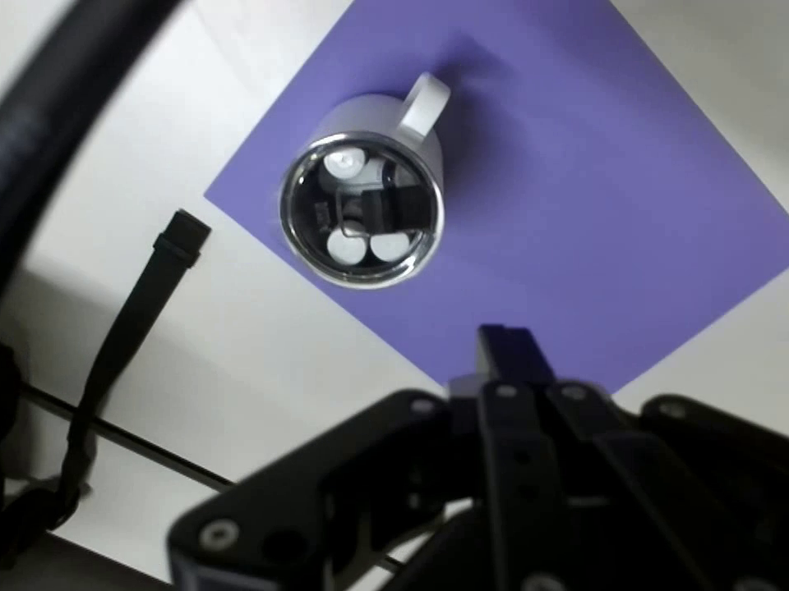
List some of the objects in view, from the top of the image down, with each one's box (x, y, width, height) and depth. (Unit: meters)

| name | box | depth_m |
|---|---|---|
| white mug | [279, 73, 171, 216] | 0.295 |
| white cylinder | [324, 147, 43, 33] | 0.306 |
| black strap | [346, 186, 88, 48] | 0.309 |
| black strap | [5, 209, 205, 346] | 0.429 |
| white cylinder | [326, 222, 41, 44] | 0.328 |
| white cylinder | [370, 232, 40, 31] | 0.326 |

